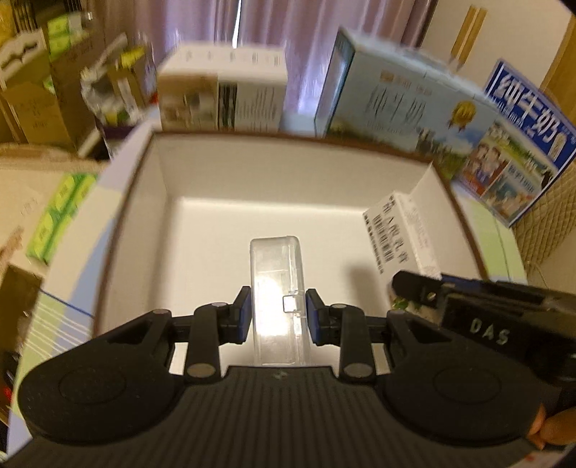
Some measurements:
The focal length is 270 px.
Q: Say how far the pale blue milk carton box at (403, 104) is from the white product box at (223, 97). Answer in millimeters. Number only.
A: 252
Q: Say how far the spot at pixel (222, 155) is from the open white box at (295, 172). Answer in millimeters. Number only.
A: 89
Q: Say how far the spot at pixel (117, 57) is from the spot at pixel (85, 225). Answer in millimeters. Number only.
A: 787
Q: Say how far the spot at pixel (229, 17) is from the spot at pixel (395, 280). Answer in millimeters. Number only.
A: 1317
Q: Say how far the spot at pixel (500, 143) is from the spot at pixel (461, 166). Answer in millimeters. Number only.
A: 103
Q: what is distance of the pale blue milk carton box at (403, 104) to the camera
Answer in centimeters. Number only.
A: 32.5
